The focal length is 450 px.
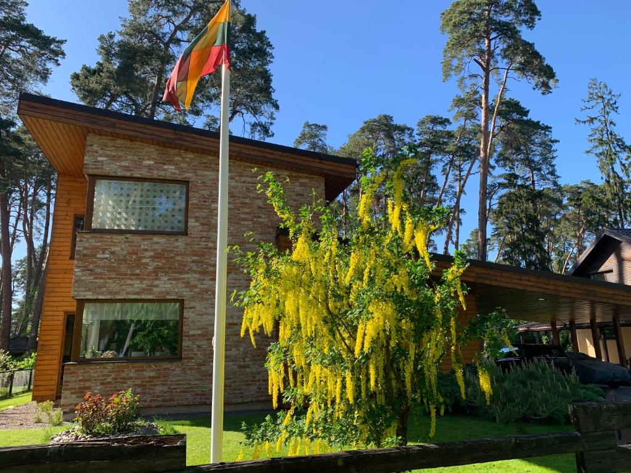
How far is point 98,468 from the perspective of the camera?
2189 mm

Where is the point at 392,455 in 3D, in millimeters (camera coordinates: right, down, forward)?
(483, 1367, 2832)

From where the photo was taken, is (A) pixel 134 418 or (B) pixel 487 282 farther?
(B) pixel 487 282

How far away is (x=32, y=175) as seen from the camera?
31.6 meters

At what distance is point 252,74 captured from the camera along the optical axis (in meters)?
25.5

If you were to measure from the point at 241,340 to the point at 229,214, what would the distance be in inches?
127

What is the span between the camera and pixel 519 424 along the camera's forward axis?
321 inches

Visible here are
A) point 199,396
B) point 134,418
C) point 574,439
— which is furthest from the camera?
point 199,396

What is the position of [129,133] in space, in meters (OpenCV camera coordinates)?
(-4.77, -2.63, 11.65)

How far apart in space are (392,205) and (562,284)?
892 centimetres

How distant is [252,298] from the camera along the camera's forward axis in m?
4.66

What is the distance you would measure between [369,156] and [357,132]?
3228 centimetres

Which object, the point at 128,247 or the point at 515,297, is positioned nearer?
the point at 128,247

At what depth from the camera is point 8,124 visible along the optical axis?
71.3ft

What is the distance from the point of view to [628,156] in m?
38.5

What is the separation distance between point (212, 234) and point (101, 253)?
2.68 meters

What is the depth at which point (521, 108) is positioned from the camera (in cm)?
3033

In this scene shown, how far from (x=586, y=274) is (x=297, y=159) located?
24.0 meters

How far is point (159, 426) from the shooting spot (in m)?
8.30

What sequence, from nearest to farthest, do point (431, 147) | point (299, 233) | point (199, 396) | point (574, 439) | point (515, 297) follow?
point (574, 439)
point (299, 233)
point (199, 396)
point (515, 297)
point (431, 147)

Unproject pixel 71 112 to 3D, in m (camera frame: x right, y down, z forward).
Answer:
(-6.06, -3.09, 11.29)

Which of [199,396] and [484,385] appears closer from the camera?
[484,385]

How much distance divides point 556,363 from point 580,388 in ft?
18.4
